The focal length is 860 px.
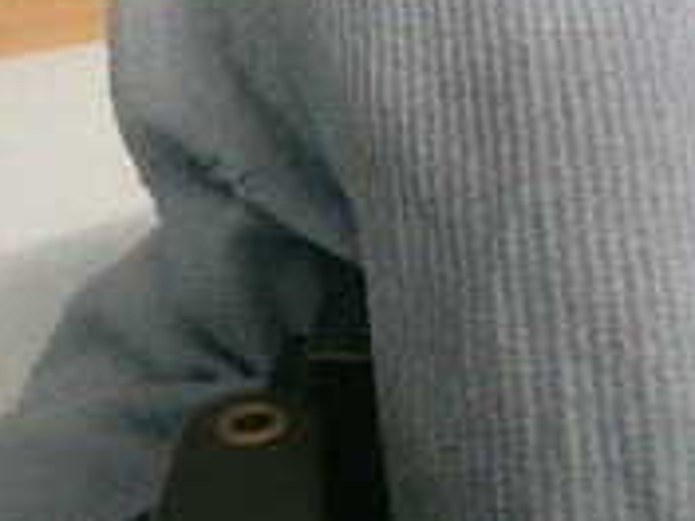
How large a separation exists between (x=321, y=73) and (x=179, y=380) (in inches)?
2.47

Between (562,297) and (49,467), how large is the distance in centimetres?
8.0

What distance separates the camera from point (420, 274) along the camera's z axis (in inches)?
2.71

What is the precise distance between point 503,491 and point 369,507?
0.025 metres

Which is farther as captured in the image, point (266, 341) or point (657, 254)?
point (266, 341)

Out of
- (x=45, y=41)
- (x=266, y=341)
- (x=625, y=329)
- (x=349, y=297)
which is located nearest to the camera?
(x=625, y=329)

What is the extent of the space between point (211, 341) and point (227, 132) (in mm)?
31

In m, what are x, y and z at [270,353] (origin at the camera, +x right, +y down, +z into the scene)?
(-0.010, 0.012, 0.115)

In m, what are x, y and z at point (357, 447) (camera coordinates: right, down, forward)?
(0.001, 0.019, 0.085)

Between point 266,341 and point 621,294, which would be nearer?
point 621,294

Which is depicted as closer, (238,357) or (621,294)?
(621,294)

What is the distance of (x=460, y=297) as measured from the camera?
66 millimetres

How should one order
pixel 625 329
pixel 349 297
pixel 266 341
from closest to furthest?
1. pixel 625 329
2. pixel 349 297
3. pixel 266 341

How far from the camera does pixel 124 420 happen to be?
0.118 meters

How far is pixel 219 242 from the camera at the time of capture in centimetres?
11.3

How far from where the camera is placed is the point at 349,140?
0.242 feet

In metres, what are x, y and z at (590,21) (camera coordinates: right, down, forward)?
(0.019, -0.018, 0.064)

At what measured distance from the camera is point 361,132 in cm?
7.2

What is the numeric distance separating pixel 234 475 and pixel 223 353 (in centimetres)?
5.1

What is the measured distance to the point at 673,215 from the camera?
6.1 centimetres

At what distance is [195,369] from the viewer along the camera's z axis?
12.5 centimetres

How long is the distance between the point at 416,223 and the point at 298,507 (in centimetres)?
2.4

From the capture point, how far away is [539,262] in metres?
0.063
